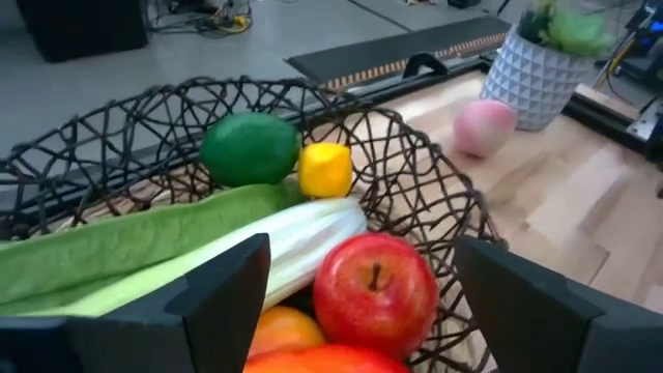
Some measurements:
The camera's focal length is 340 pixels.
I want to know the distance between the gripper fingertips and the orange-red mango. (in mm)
123 millimeters
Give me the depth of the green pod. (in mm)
181 millimeters
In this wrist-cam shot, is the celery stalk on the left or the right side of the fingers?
left
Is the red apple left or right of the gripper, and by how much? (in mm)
14 millimeters to the right
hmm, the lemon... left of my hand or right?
left
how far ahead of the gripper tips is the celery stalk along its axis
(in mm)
109 millimeters
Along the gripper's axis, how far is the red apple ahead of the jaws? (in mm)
70 millimeters
